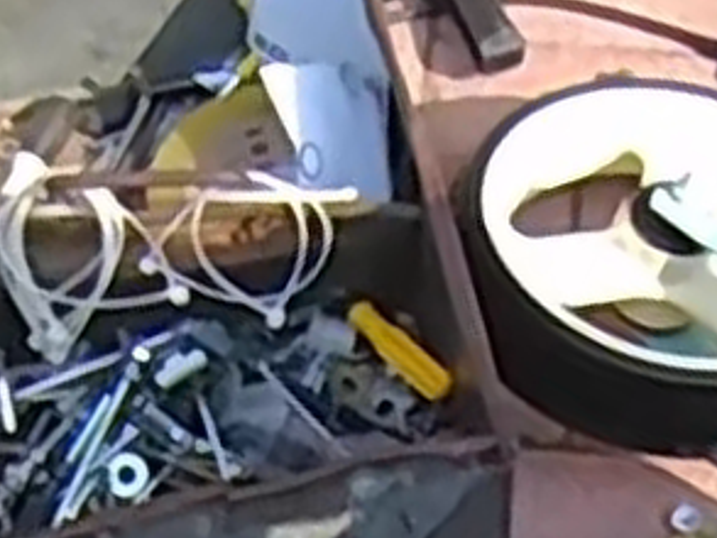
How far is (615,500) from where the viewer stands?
89.9 centimetres

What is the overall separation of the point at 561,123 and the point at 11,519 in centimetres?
38.2

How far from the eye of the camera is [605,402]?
0.855 m

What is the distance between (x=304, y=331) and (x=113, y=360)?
0.107m

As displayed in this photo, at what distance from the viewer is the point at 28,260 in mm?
839

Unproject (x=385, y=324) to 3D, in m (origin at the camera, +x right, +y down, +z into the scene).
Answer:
(0.015, 0.030, 0.924)

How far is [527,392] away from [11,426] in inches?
10.33

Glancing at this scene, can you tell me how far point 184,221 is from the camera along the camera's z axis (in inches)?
33.13

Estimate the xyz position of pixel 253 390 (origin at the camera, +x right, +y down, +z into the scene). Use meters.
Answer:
(-0.054, 0.062, 0.868)

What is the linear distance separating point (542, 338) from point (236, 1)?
0.310 metres

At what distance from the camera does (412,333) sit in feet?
3.066

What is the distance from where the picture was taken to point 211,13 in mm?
1022

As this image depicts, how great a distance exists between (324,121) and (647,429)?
0.235m

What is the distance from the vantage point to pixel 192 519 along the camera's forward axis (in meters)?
0.722

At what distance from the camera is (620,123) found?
3.188 feet

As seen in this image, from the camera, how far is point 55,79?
3.412 feet

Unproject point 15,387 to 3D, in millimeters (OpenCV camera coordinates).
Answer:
(-178, 62, 875)
